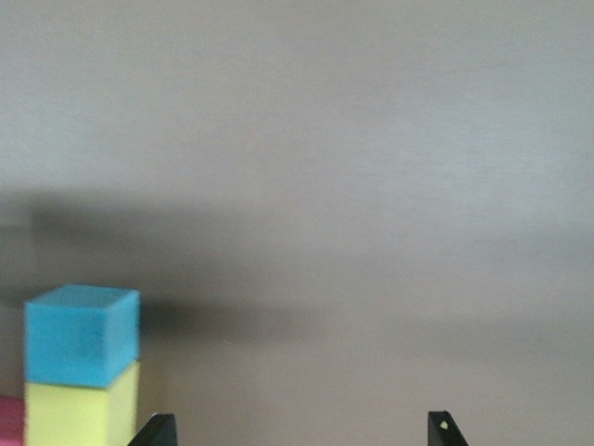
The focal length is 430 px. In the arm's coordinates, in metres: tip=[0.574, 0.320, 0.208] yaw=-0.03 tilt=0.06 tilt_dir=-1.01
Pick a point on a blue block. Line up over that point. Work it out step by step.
Blue block: pixel (81, 327)
Spot straight below the gripper: (309, 291)
Gap right in the image ≈ -0.165 m
Gap up in the image ≈ -0.008 m
Image right, in the arm's axes = (cos(yaw), sin(yaw)) = (cos(-0.03), sin(-0.03)) = (1.000, -0.030)
Image up, in the arm's axes = (-sin(yaw), cos(yaw)) = (0.030, 1.000)
Move = gap right * image right + gap up * image up = -0.165 * (1.000, -0.030) + (-0.008) * (0.030, 1.000) = (-0.165, -0.003) m
New position = tip + move = (0.574, 0.320) + (-0.165, -0.003) = (0.409, 0.317) m
Distance to move = sqrt((-0.165)^2 + (-0.003)^2) = 0.165 m
Lined up already (within 0.02 m)? 0.165 >= 0.02, so no
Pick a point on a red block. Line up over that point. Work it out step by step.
Red block: pixel (0, 417)
Spot straight below the gripper: (309, 291)
Gap right in the image ≈ -0.254 m
Gap up in the image ≈ -0.092 m
Image right, in the arm's axes = (cos(yaw), sin(yaw)) = (cos(-0.03), sin(-0.03)) = (1.000, -0.030)
Image up, in the arm's axes = (-sin(yaw), cos(yaw)) = (0.030, 1.000)
Move = gap right * image right + gap up * image up = -0.254 * (1.000, -0.030) + (-0.092) * (0.030, 1.000) = (-0.257, -0.084) m
New position = tip + move = (0.574, 0.320) + (-0.257, -0.084) = (0.317, 0.236) m
Distance to move = sqrt((-0.257)^2 + (-0.084)^2) = 0.270 m
Lined up already (within 0.02 m)? 0.270 >= 0.02, so no
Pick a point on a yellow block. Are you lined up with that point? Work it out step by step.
Yellow block: pixel (76, 425)
Spot straight below the gripper: (309, 291)
Gap right in the image ≈ -0.176 m
Gap up in the image ≈ -0.083 m
Image right, in the arm's axes = (cos(yaw), sin(yaw)) = (cos(-0.03), sin(-0.03)) = (1.000, -0.030)
Image up, in the arm's axes = (-sin(yaw), cos(yaw)) = (0.030, 1.000)
Move = gap right * image right + gap up * image up = -0.176 * (1.000, -0.030) + (-0.083) * (0.030, 1.000) = (-0.178, -0.078) m
New position = tip + move = (0.574, 0.320) + (-0.178, -0.078) = (0.396, 0.242) m
Distance to move = sqrt((-0.178)^2 + (-0.078)^2) = 0.194 m
Lined up (within 0.02 m)? 0.194 >= 0.02, so no
